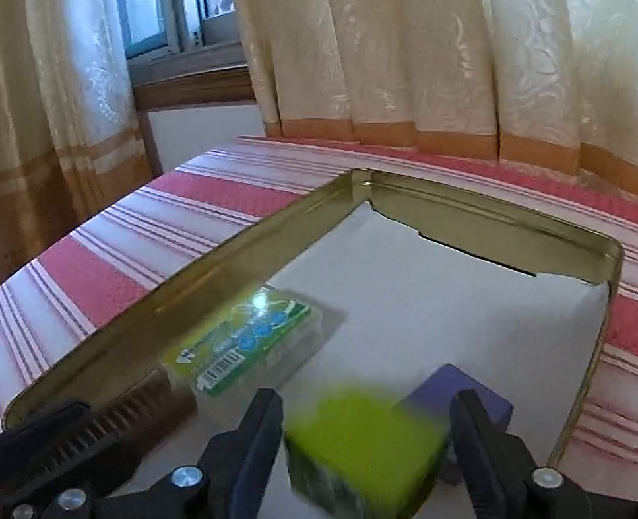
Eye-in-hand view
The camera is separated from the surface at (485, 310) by 22 cm.
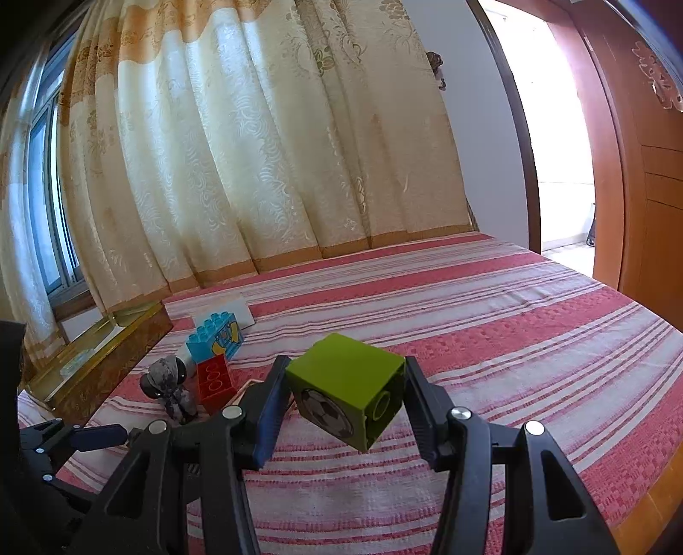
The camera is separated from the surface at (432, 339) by 23 cm.
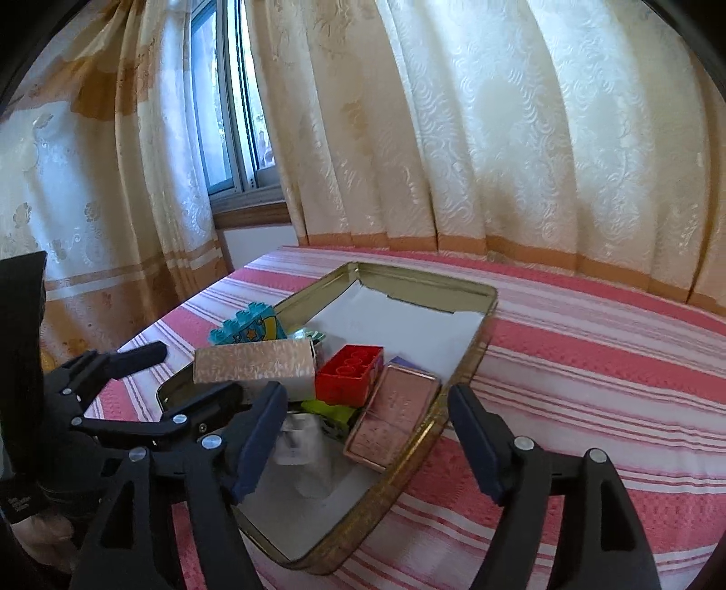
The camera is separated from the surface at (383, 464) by 15 cm.
